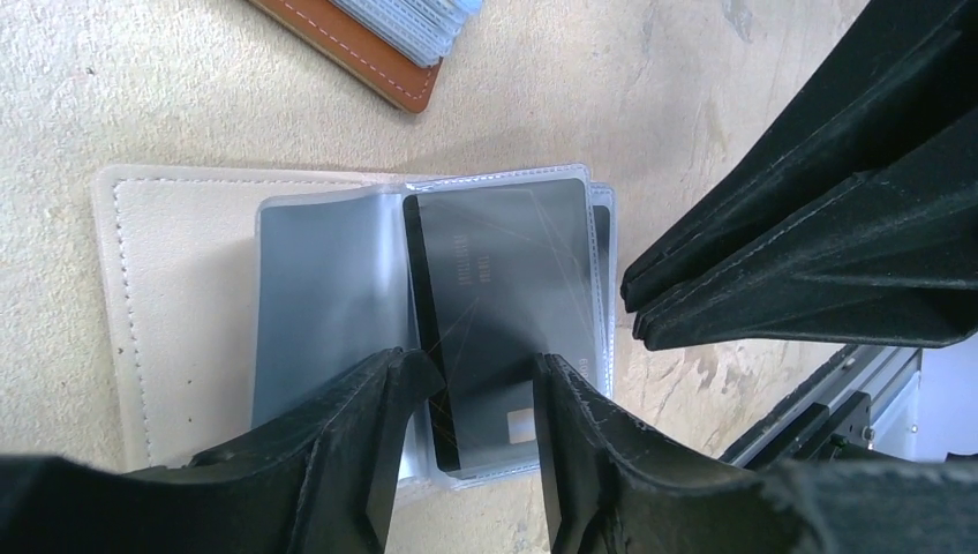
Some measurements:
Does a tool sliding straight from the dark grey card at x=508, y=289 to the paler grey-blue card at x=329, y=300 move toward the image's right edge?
no
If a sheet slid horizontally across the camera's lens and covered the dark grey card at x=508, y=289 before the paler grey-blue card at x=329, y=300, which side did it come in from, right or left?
right
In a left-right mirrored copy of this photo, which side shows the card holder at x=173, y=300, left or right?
right
